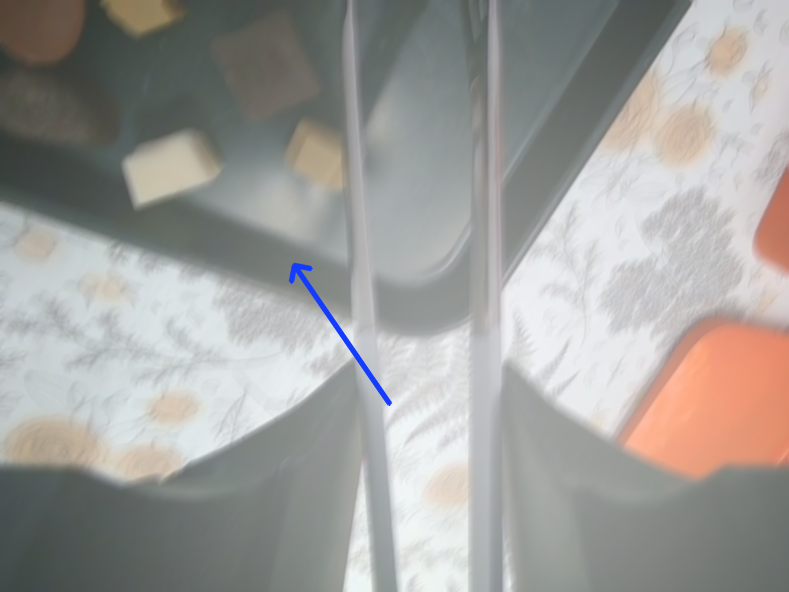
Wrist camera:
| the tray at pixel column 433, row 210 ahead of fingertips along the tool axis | 10.2 cm |
